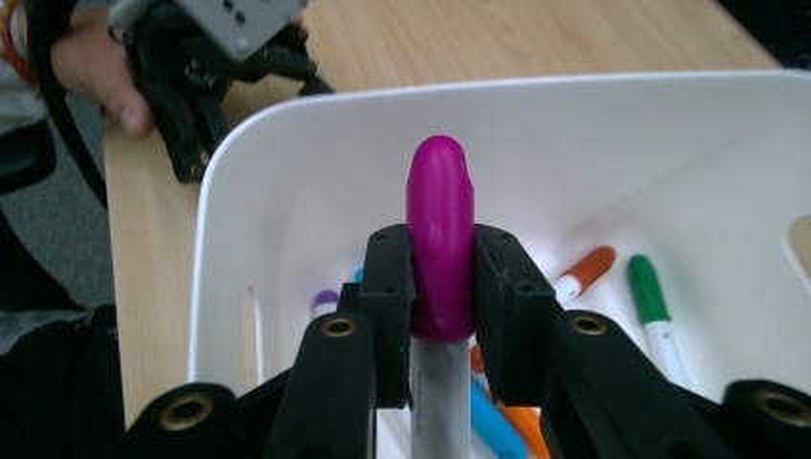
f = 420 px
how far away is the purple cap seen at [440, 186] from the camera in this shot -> 95 mm
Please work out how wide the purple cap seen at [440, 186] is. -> 14 mm
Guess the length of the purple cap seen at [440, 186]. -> 48 mm
